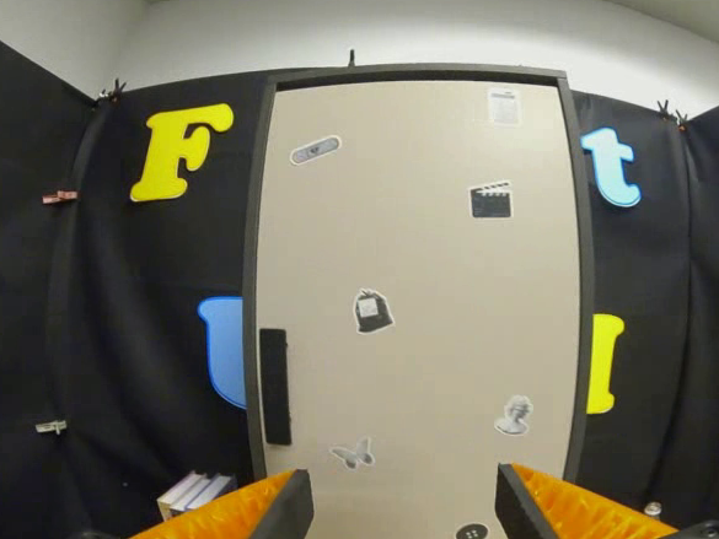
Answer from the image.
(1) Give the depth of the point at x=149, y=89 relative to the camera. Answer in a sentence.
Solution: The z-distance from the camera to the point at x=149, y=89 is 1067 mm.
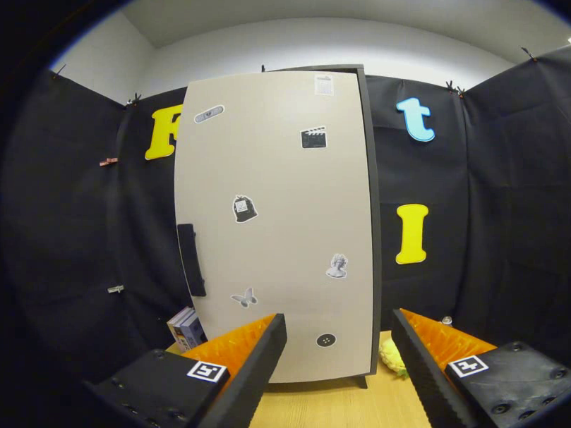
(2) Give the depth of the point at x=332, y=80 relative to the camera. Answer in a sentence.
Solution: The z-distance from the camera to the point at x=332, y=80 is 339 mm.
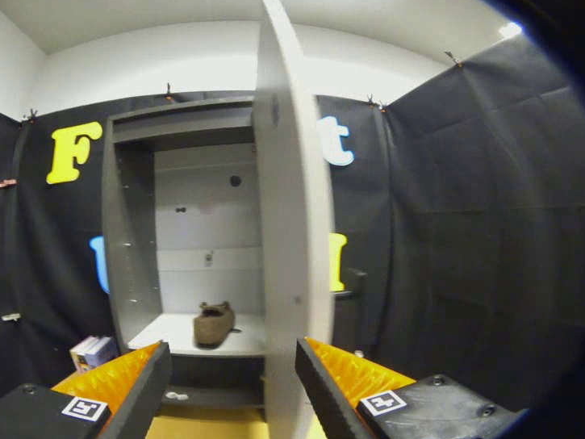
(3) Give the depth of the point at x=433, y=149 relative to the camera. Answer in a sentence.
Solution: The z-distance from the camera to the point at x=433, y=149 is 985 mm.
